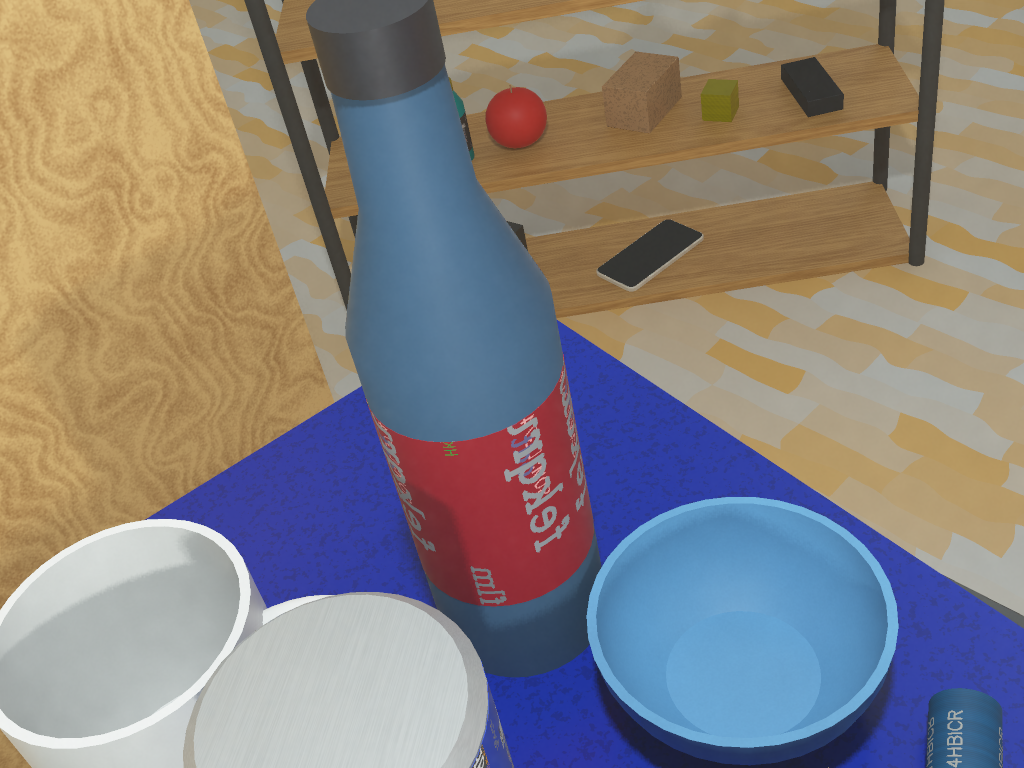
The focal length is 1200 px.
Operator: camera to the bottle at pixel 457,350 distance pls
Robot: About 31.7cm.
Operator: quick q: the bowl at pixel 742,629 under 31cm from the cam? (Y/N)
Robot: N.
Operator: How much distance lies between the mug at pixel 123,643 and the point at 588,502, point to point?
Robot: About 16.1cm.
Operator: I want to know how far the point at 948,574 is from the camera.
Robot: About 127.9cm.
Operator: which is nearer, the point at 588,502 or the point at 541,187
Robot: The point at 588,502.
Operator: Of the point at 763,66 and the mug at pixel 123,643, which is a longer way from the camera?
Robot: The point at 763,66.
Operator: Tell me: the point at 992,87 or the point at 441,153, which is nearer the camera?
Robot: The point at 441,153.
